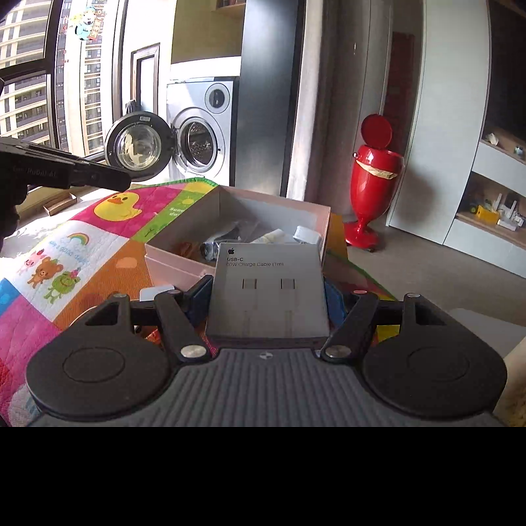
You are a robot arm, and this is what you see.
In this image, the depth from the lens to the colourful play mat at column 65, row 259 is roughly 30 centimeters.
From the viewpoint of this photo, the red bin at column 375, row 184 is 107 centimeters away.
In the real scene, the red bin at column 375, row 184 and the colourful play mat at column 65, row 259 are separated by 117 centimeters, point to point.
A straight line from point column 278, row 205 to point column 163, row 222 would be 21 centimeters long.
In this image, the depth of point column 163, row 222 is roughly 42 centimeters.
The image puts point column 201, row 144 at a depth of 159 centimeters.
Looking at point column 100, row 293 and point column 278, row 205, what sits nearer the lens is point column 100, row 293.
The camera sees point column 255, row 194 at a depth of 40 centimeters.
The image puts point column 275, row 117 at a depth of 118 centimeters.
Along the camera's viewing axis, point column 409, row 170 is 133 centimeters out.
